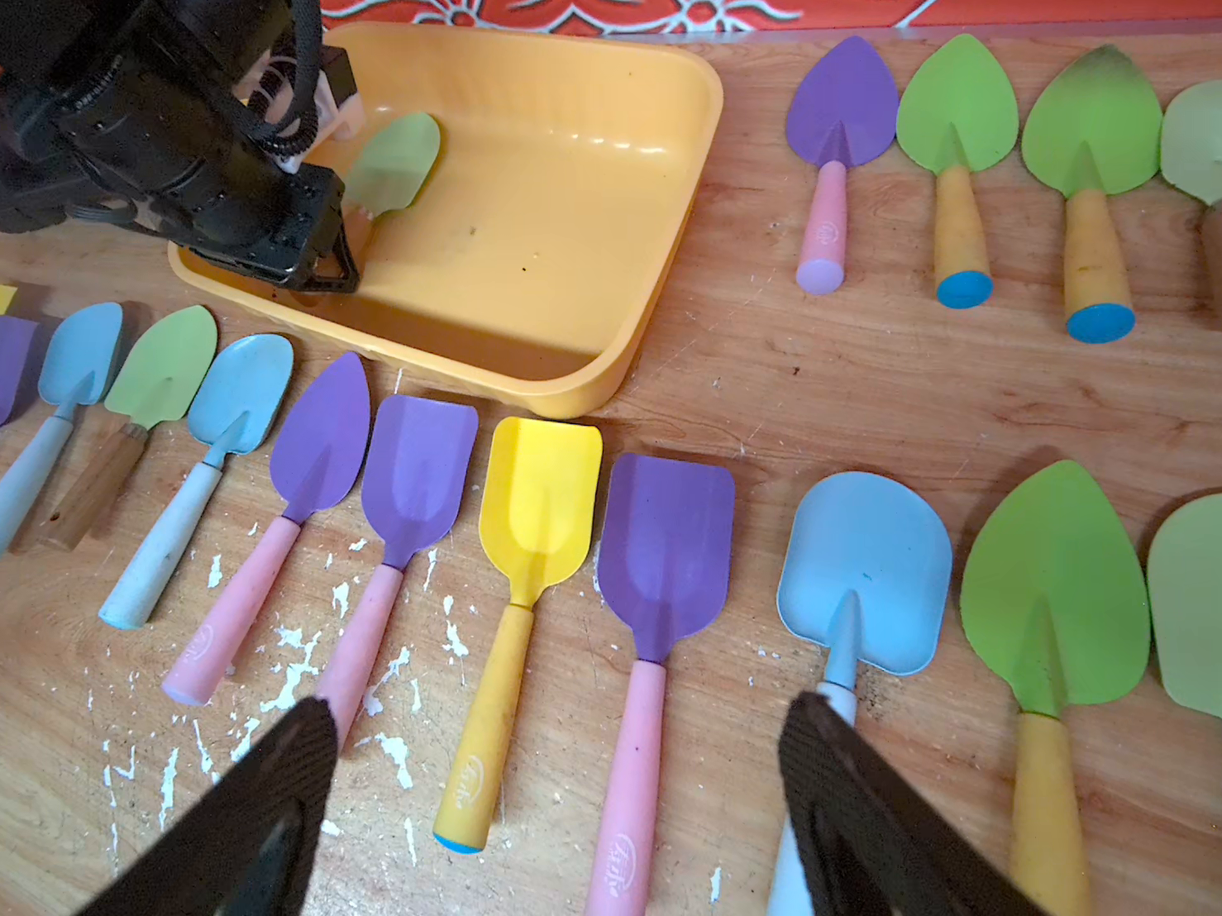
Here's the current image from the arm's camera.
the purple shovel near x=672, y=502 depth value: 31cm.
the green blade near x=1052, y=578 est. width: 8cm.
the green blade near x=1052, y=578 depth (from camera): 26cm.
